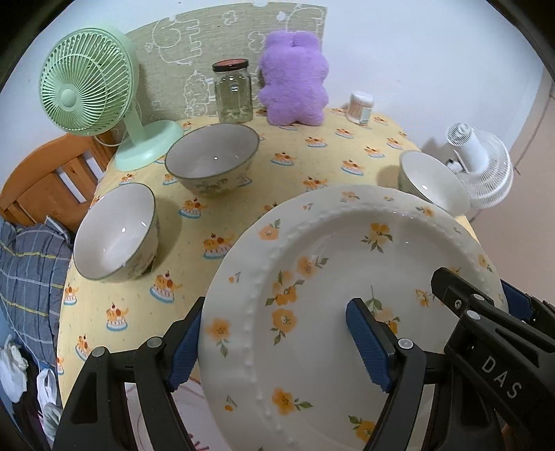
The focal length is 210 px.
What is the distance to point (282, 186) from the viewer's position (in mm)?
300

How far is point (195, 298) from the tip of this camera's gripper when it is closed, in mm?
128

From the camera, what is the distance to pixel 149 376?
50 millimetres

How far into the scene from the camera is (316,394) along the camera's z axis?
9.1 centimetres

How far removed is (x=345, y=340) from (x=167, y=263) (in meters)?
0.217

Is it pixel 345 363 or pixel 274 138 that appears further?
pixel 274 138

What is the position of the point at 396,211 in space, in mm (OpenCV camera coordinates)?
(81, -21, 131)

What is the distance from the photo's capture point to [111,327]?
0.610ft

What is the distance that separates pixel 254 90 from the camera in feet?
1.319

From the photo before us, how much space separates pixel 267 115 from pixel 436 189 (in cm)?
35.1

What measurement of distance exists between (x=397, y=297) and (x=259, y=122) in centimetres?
41.8

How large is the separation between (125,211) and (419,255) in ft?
1.027

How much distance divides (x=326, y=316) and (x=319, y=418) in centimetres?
6.1

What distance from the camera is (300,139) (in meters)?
0.367

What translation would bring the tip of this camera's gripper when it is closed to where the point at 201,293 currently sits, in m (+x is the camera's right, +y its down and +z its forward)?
(-0.086, 0.021, 0.087)

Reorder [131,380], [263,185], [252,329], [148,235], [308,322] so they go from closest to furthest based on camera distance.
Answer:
1. [131,380]
2. [252,329]
3. [308,322]
4. [148,235]
5. [263,185]

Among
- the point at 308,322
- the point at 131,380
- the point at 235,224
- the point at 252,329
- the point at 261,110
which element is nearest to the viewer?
the point at 131,380

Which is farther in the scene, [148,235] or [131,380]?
[148,235]

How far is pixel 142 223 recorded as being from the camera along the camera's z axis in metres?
0.226

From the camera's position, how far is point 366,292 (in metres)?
0.126

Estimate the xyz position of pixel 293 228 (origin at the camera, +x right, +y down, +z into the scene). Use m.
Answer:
(0.008, -0.008, 0.123)

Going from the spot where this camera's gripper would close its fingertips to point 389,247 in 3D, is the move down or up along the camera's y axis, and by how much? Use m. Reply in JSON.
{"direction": "up", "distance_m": 0.031}

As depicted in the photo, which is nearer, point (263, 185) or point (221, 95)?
point (263, 185)

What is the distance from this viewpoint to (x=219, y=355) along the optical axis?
0.273ft

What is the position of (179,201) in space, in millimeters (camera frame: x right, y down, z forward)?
(-147, -60, 285)

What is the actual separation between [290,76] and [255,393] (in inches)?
17.45

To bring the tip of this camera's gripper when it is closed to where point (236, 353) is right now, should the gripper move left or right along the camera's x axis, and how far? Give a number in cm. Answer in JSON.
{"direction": "left", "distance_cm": 1.9}
